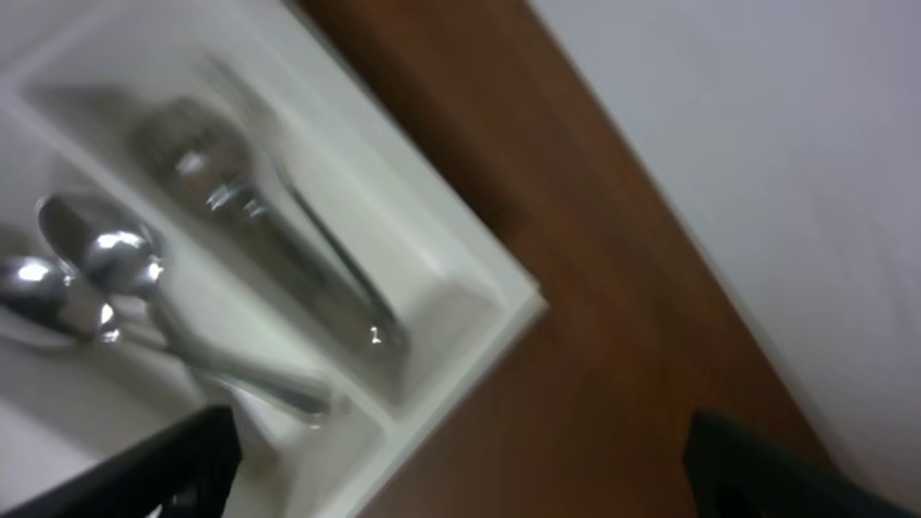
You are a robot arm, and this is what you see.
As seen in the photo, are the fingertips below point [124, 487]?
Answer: no
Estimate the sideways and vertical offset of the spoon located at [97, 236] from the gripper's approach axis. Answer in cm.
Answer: left by 19 centimeters; down by 2 centimeters
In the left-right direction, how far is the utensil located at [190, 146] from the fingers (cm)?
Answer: left by 15 centimeters
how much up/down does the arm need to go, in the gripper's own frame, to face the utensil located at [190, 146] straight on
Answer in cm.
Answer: up by 2 centimeters
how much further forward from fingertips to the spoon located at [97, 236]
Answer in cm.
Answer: 15 centimeters
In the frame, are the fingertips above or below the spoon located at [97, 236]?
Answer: below
